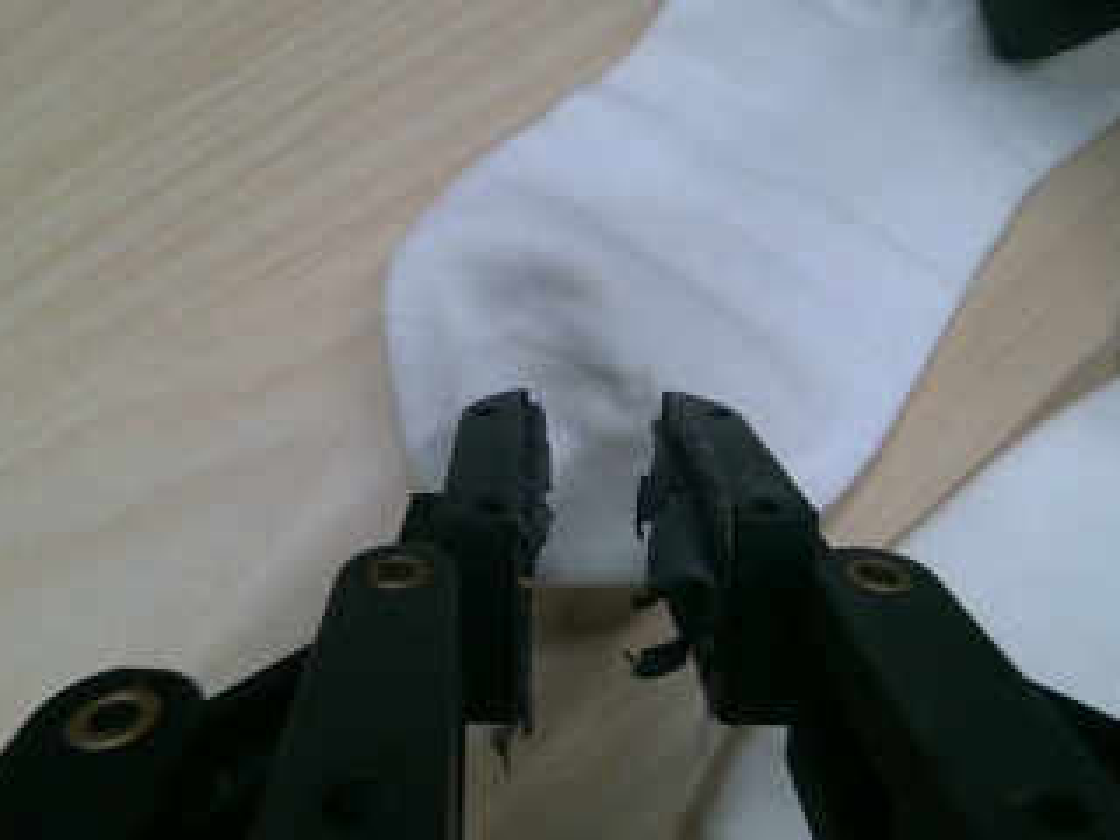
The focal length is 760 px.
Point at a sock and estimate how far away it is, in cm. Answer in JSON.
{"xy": [715, 239], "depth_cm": 14.2}
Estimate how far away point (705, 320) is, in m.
0.127
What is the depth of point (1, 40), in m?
0.159
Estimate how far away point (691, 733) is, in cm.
10.7
